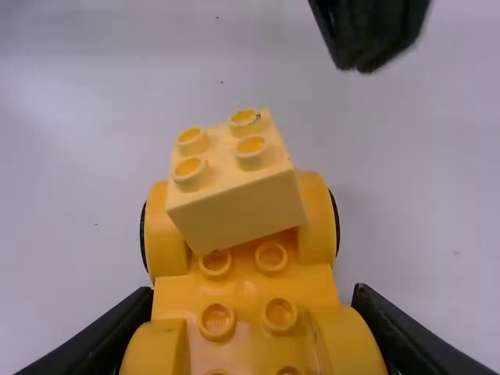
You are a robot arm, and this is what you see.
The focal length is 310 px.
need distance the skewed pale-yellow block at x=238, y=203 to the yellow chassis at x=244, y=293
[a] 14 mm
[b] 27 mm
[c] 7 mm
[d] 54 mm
[b] 27 mm
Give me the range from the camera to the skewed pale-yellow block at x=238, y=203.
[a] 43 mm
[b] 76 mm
[b] 76 mm
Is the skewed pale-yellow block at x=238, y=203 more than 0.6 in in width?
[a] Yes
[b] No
[a] Yes
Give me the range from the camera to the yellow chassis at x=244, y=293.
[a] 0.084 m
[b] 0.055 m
[a] 0.084 m
